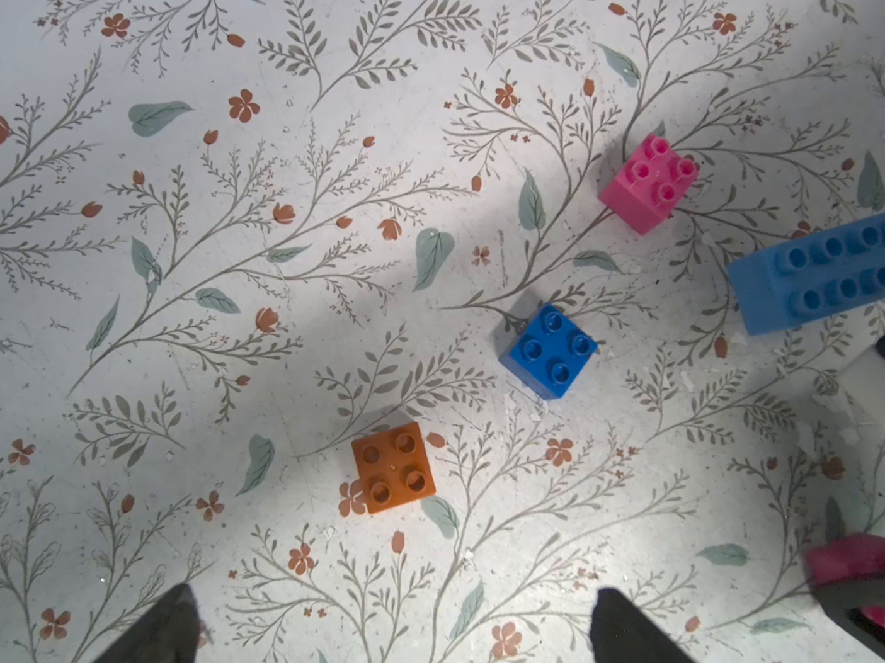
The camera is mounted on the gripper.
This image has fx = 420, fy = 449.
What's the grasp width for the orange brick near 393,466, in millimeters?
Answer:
32
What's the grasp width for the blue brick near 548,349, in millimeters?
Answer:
32
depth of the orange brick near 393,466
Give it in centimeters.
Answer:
18.9
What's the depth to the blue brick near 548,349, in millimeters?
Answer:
199
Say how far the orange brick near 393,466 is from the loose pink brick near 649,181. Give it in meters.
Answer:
0.182
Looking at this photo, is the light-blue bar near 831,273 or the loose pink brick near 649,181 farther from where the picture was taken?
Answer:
loose pink brick
